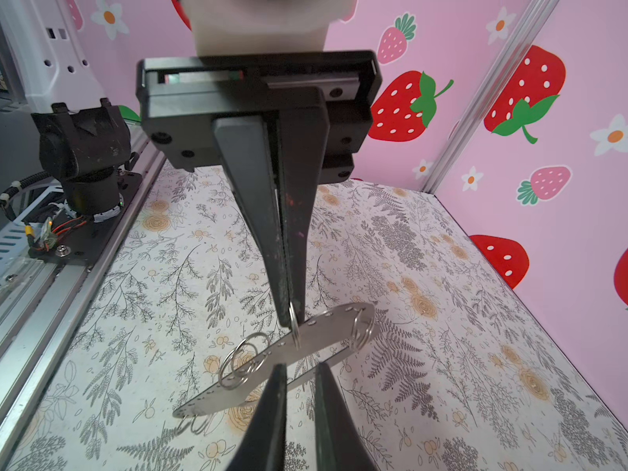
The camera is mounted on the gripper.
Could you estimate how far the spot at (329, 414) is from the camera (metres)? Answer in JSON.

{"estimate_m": 0.070}

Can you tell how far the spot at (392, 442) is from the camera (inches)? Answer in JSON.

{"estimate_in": 11.5}

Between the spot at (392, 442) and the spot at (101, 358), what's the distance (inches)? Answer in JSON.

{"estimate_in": 12.4}

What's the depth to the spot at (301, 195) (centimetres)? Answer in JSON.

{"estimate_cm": 10.3}

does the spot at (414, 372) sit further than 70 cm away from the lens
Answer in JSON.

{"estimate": false}

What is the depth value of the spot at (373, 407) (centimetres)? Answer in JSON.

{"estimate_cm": 31.1}

